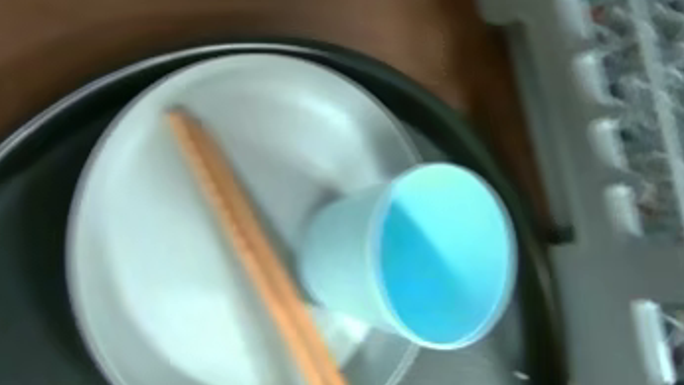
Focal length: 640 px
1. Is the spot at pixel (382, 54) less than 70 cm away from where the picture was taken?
Yes
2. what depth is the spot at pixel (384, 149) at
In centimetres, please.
About 35.5 cm
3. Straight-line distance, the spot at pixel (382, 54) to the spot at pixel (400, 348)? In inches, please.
About 6.7 in
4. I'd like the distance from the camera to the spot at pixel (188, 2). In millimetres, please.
About 325 mm
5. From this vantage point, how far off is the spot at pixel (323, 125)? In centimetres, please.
About 34.4 cm
